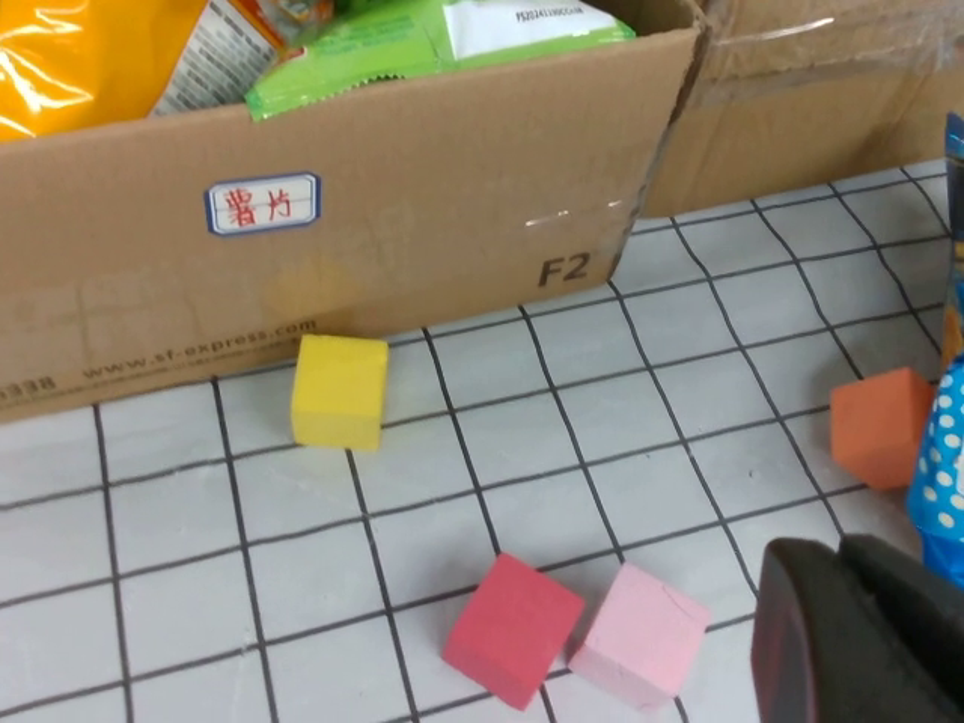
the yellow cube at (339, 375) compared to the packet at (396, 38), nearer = packet
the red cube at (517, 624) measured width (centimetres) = 3.4
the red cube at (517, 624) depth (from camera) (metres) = 0.319
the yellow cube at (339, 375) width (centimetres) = 3.5
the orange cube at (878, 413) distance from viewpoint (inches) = 15.1
